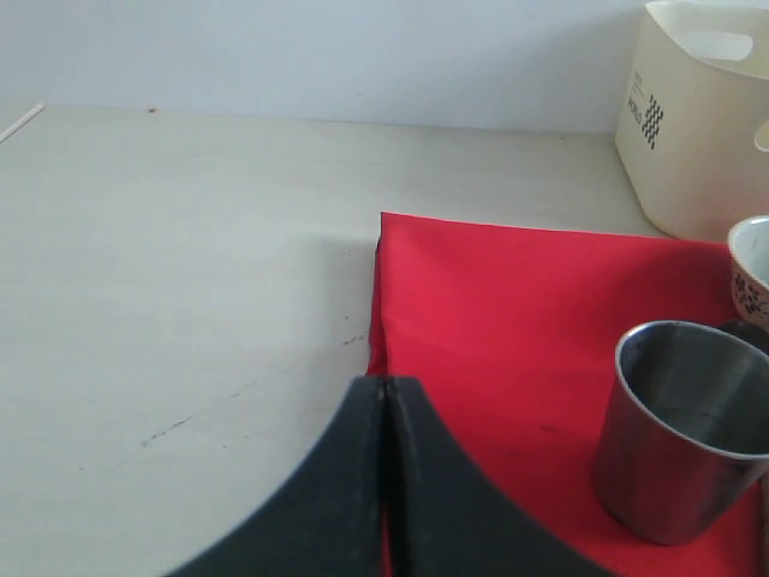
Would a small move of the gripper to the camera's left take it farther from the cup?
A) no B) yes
B
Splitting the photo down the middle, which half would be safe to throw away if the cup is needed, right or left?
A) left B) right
A
